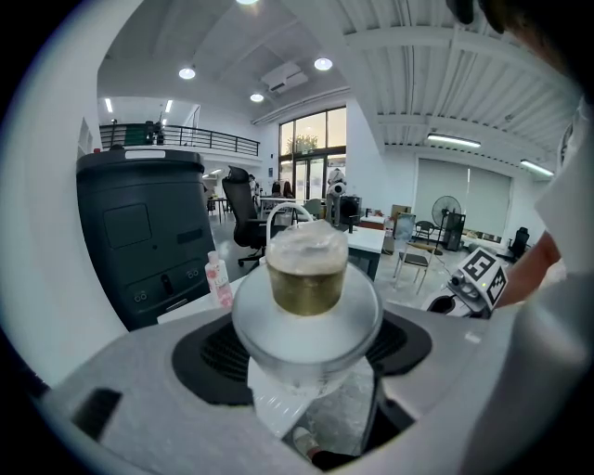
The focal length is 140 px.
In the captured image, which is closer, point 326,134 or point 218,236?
point 218,236

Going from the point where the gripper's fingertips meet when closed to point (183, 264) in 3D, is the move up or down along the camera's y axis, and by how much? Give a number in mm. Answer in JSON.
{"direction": "down", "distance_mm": 62}

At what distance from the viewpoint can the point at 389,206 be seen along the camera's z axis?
4017mm

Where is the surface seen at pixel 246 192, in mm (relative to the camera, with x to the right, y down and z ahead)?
(-583, -484, 1450)

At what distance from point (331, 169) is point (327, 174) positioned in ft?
0.948

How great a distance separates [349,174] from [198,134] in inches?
224.24

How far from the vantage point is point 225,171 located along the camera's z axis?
507.1 cm

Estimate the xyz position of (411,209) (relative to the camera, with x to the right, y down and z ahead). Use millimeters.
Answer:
(3534, -858, 3684)

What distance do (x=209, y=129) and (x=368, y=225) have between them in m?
6.213

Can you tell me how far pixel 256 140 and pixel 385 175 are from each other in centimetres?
582.4

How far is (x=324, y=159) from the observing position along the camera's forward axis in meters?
5.089

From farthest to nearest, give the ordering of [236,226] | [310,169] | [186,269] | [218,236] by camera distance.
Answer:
1. [310,169]
2. [218,236]
3. [236,226]
4. [186,269]

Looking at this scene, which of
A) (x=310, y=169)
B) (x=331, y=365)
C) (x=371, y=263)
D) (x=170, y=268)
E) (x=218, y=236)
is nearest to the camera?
(x=331, y=365)

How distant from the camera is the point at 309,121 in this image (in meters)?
4.926

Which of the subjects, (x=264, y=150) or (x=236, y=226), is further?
(x=264, y=150)

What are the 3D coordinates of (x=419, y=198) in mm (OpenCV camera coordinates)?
(3766, -1180, 3546)

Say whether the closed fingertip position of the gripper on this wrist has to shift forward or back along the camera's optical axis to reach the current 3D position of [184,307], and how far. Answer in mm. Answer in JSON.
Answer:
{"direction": "forward", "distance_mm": 262}

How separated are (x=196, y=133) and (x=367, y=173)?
619.8cm

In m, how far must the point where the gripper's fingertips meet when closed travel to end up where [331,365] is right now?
0.056

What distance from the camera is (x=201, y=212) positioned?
533 millimetres

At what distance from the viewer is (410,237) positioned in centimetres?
349.5

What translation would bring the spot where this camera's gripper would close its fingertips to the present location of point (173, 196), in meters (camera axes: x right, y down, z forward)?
(-0.470, -0.201, 0.290)

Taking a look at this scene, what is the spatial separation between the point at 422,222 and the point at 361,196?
6.882ft

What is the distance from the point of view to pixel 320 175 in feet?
17.722

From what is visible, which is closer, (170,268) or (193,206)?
(170,268)

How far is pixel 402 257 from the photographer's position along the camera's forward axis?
163.9 centimetres

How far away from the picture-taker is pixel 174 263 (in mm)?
431
